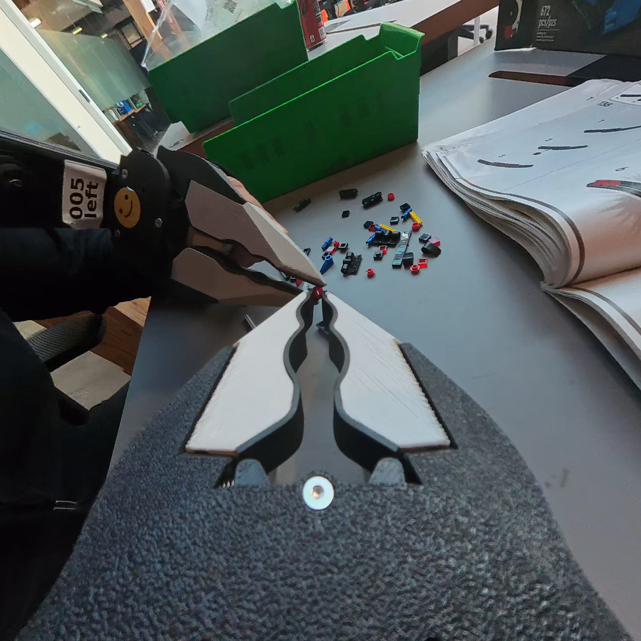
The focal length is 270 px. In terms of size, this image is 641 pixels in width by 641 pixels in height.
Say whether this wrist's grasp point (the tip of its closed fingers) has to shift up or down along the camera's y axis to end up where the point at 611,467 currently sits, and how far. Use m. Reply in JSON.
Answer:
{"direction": "down", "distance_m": 0.080}

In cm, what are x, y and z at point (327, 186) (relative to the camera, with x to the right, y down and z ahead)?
(0.9, -19.0, 38.2)

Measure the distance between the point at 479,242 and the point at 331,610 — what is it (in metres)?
0.250

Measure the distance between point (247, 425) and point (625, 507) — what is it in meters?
0.160

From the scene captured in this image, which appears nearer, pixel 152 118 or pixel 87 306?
pixel 87 306

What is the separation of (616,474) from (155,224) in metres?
0.275

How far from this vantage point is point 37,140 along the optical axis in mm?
141

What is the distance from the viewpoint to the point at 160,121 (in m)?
4.930

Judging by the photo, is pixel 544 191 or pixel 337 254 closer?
pixel 544 191

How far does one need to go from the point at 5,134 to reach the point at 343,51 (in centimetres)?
50.1

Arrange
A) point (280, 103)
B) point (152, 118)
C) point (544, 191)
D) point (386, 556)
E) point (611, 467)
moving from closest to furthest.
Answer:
point (386, 556), point (611, 467), point (544, 191), point (280, 103), point (152, 118)

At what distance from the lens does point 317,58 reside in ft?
1.432

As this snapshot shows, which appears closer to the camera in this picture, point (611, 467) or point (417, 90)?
point (611, 467)

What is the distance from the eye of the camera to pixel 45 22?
3757mm

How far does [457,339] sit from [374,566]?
6.44 inches

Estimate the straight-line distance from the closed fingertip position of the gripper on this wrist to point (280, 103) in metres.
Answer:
0.500

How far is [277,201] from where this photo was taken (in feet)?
1.338

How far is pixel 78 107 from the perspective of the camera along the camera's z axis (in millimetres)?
3388

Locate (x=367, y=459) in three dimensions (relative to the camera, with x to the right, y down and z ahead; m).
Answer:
(0.012, 0.037, 0.071)

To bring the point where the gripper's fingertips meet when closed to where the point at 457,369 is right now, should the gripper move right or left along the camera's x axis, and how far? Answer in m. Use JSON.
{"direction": "right", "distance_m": 0.086}

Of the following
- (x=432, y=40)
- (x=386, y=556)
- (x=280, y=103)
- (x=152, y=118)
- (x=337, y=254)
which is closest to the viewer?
(x=386, y=556)

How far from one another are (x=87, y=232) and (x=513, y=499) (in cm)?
45.0

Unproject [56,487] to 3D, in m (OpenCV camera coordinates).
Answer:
(-0.242, 0.153, 0.247)

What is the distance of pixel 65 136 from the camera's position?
3319mm

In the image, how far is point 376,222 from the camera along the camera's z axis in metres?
0.290

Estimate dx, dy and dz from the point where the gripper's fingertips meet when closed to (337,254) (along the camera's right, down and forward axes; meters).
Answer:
(0.018, -0.055, 0.128)

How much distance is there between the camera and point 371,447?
6.7 cm
